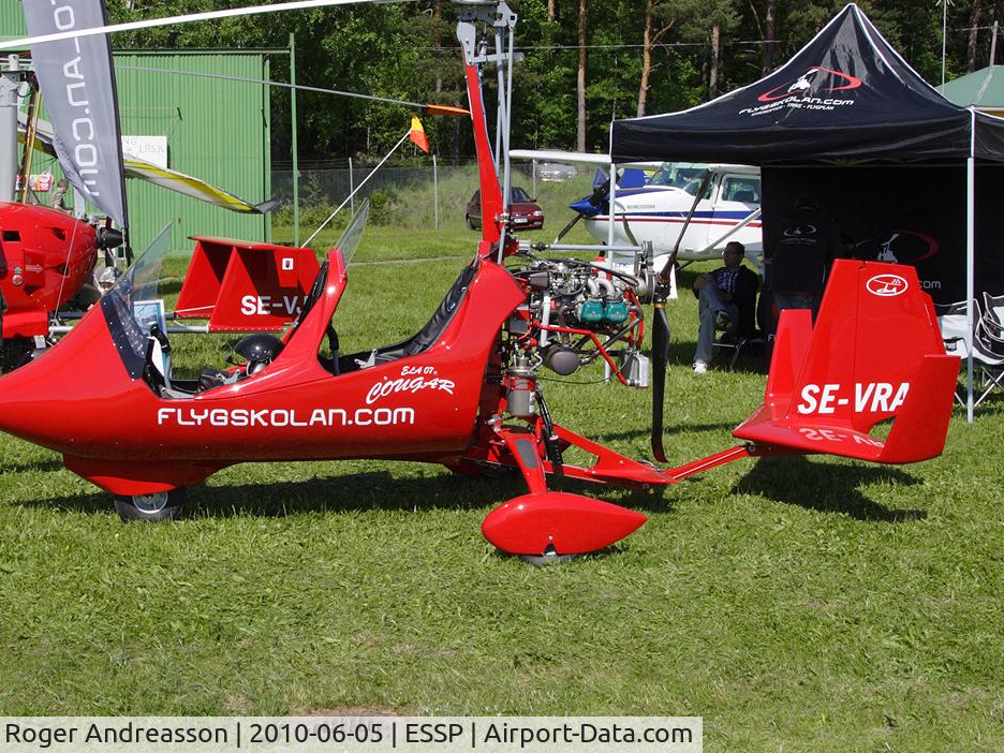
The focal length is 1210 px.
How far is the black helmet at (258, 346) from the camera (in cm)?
671.1
